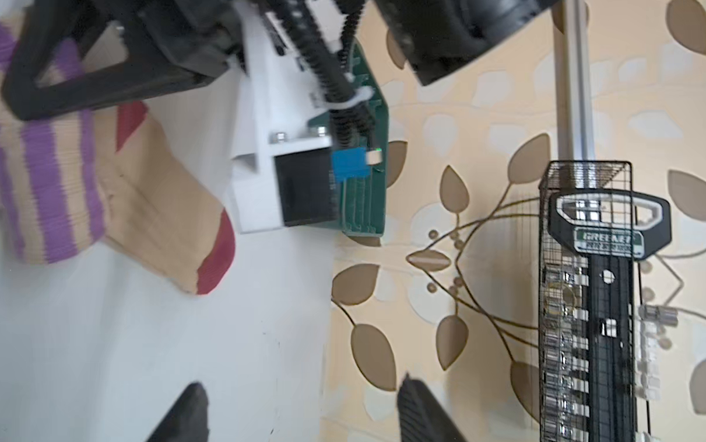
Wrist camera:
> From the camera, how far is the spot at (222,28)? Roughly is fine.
From where the picture was taken, the spot at (222,28) is about 5 inches away.
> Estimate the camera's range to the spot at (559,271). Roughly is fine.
The distance between the lens and the spot at (559,271) is 22 inches.
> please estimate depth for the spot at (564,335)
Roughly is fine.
The depth of the spot at (564,335) is 21 inches.
